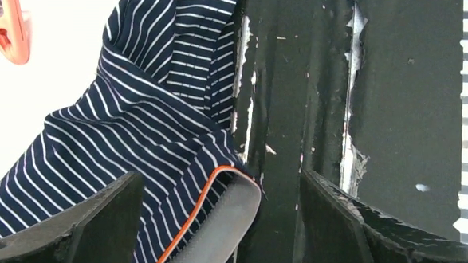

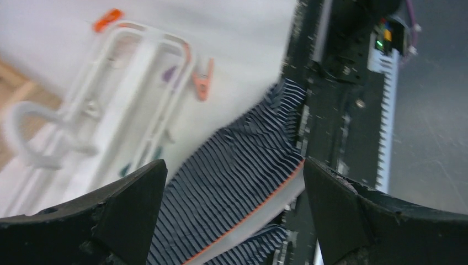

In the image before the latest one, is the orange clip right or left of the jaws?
Left.
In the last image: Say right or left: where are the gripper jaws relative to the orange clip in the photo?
Right.
